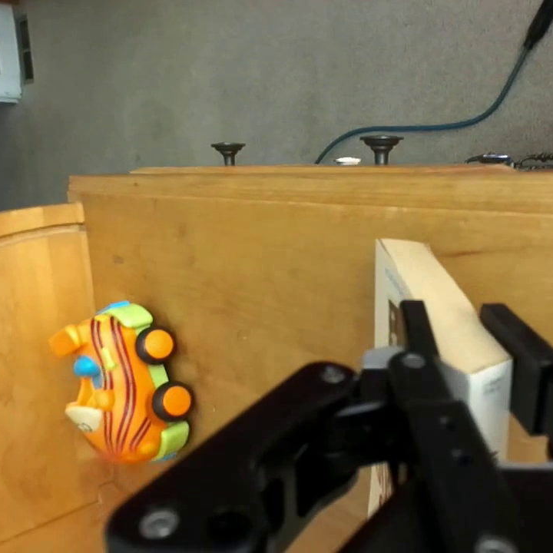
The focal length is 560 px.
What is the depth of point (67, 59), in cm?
230.1
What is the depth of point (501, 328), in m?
0.152
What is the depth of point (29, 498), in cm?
49.6
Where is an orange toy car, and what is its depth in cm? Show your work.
Position in the image: (124, 376)
Edge pixels: (99, 314), (148, 461)
Size in pixels = √((148 − 99)² + (461 − 314)²) = 155 px
Real size ≈ 11.2 cm
Depth = focal length × real size ÷ size in pixels = 560 × 11.2 ÷ 155 = 40.5 cm
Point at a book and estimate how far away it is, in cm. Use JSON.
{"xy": [428, 272], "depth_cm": 21.0}
